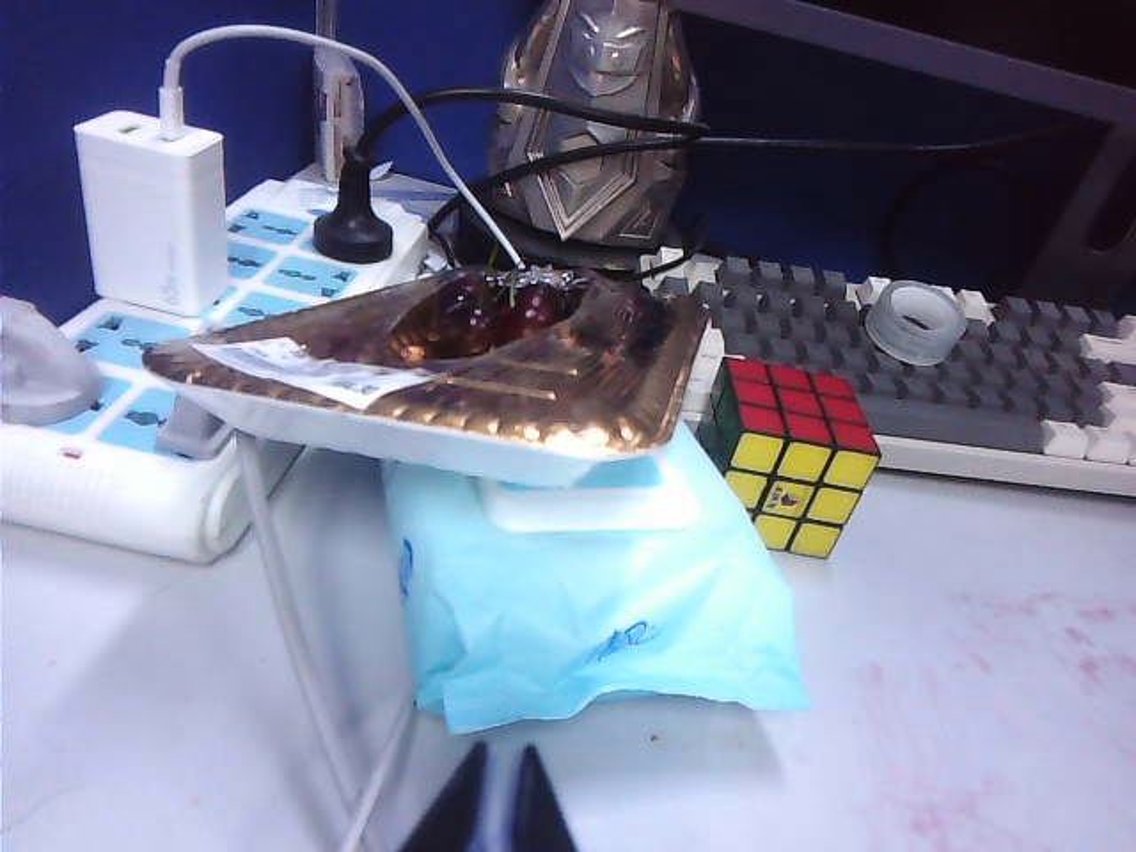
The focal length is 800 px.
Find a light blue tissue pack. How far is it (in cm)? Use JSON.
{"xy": [529, 625], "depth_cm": 22.0}
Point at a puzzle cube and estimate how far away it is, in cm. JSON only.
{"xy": [787, 433], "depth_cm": 31.0}
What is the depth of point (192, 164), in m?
0.30
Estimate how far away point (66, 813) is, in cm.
20.5
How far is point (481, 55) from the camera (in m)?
0.54
